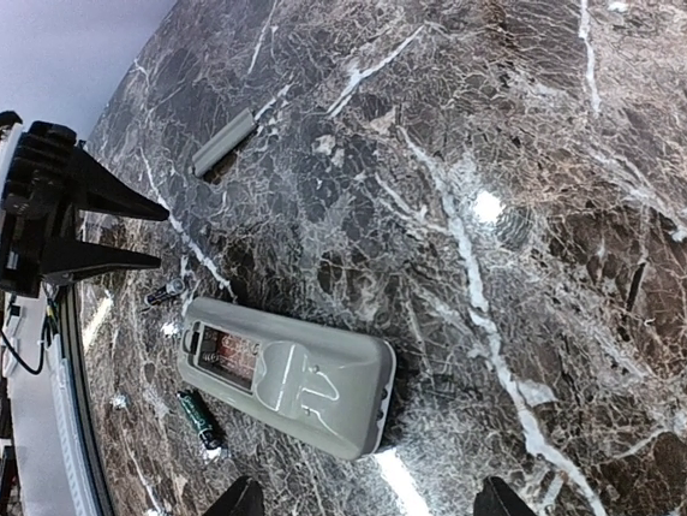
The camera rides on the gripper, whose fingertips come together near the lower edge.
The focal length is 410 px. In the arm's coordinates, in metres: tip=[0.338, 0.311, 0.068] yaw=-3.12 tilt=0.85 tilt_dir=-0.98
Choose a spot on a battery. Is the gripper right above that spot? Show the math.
Battery: pixel (192, 403)
Spot straight below the gripper: (451, 462)
Error right in the image ≈ -0.154 m
Error up in the image ≈ 0.016 m
Image right, in the arm's axes = (cos(yaw), sin(yaw)) = (cos(-3.12), sin(-3.12)) = (-1.000, -0.022)
Image up, in the arm's axes = (-sin(yaw), cos(yaw)) = (0.022, -1.000)
Move = error right * image right + error up * image up = -0.154 * (-1.000, -0.022) + 0.016 * (0.022, -1.000) = (0.154, -0.013) m
Goal = tip + move = (0.338, 0.311) + (0.154, -0.013) = (0.492, 0.298) m
Length of the move = sqrt(0.154^2 + (-0.013)^2) = 0.155 m
Lined up (within 0.02 m)? 0.155 >= 0.02, so no
